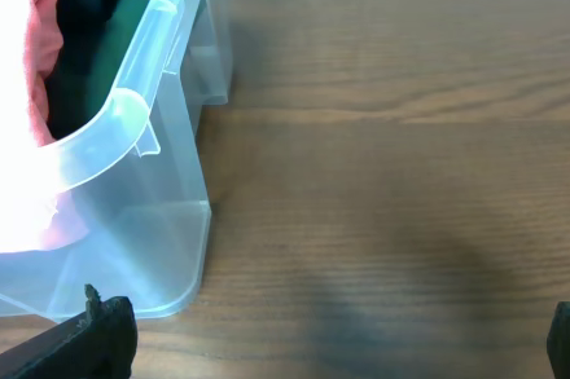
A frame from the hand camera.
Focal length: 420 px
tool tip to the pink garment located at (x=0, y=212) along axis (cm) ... 5
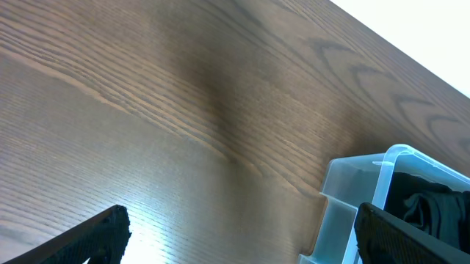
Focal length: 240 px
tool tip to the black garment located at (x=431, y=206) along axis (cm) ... 14
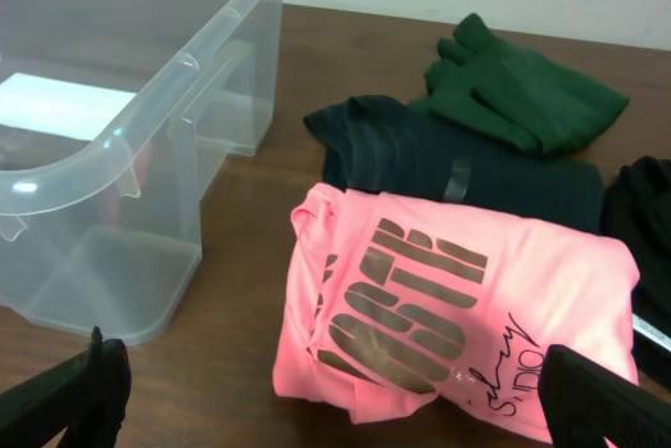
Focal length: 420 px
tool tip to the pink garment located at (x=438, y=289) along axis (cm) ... 10
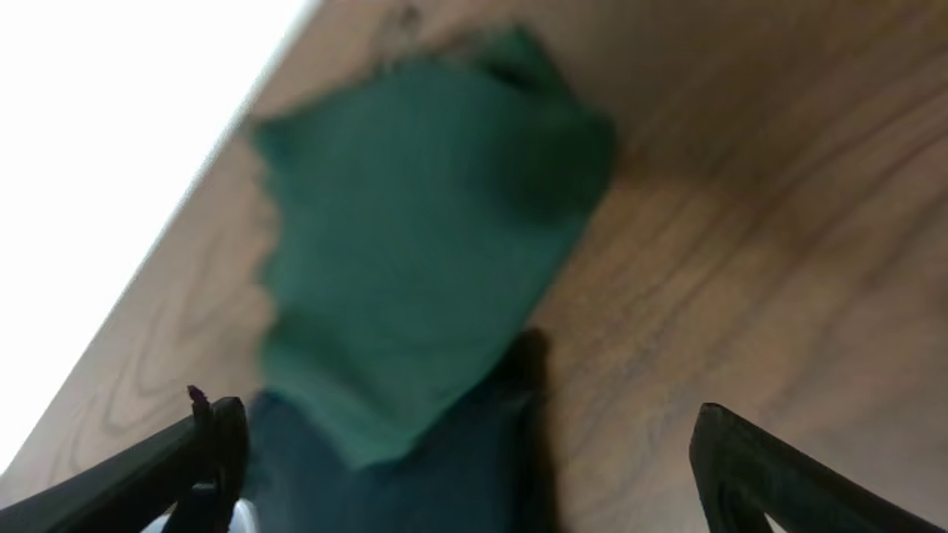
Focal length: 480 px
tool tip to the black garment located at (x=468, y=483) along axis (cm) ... 6
